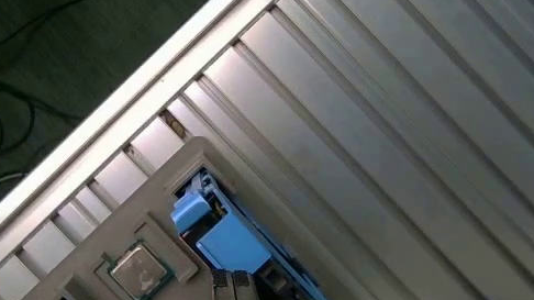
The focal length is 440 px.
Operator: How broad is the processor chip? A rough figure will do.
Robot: For the processor chip, the width is 36 millimetres.
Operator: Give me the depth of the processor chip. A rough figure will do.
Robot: In camera coordinates, the processor chip has a depth of 325 millimetres.
